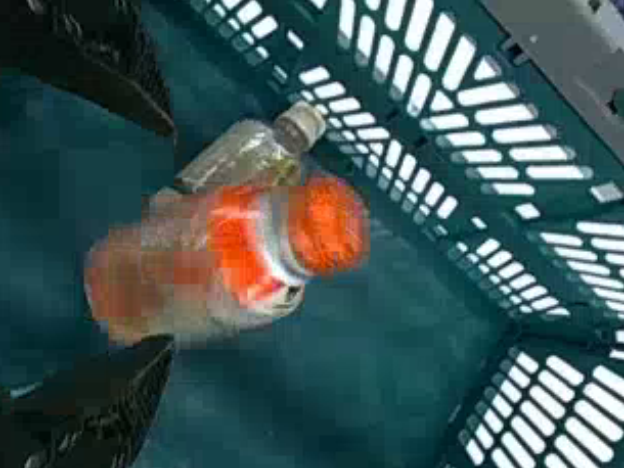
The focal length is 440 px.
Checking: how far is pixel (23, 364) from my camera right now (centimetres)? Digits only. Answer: 29.4
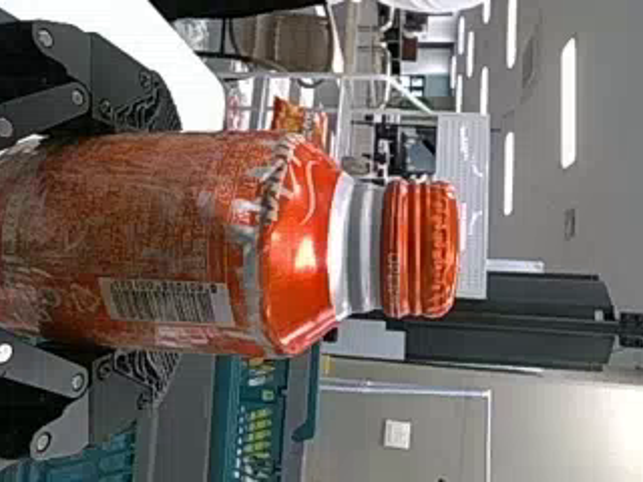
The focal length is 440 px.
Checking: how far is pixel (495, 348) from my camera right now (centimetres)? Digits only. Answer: 152.3
